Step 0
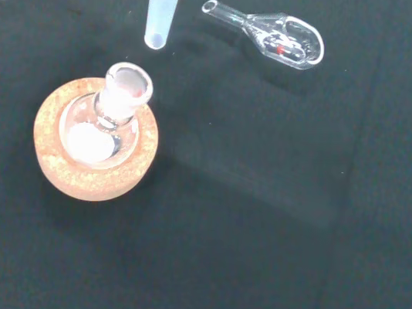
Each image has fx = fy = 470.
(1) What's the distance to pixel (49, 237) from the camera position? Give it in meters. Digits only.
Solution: 0.308
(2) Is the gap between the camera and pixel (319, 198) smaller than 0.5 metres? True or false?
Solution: True.
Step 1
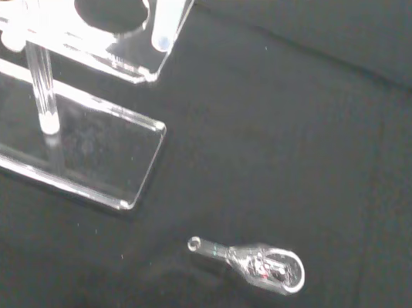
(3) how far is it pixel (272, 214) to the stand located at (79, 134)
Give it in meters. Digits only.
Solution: 0.202
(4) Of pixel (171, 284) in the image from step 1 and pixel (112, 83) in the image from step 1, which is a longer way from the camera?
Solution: pixel (112, 83) in the image from step 1
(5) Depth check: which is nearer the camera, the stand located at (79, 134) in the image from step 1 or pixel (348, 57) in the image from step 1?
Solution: stand located at (79, 134) in the image from step 1
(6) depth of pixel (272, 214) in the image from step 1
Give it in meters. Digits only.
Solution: 0.460
